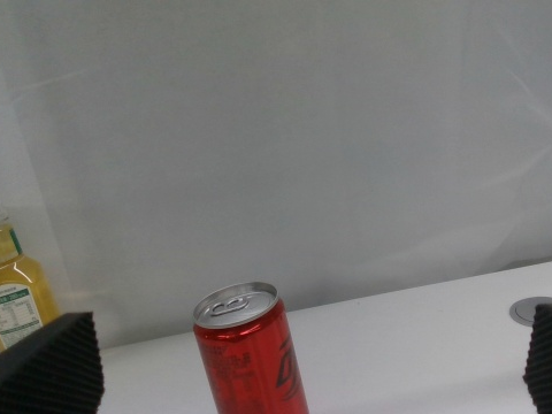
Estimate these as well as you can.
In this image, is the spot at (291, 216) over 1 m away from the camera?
Nope.

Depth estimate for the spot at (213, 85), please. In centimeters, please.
I'd estimate 56 cm.

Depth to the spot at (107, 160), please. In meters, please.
Around 0.58 m.

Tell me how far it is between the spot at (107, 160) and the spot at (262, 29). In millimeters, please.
I get 222 mm.

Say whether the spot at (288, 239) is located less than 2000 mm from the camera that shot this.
Yep.

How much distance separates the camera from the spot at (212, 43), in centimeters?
55 cm from the camera.

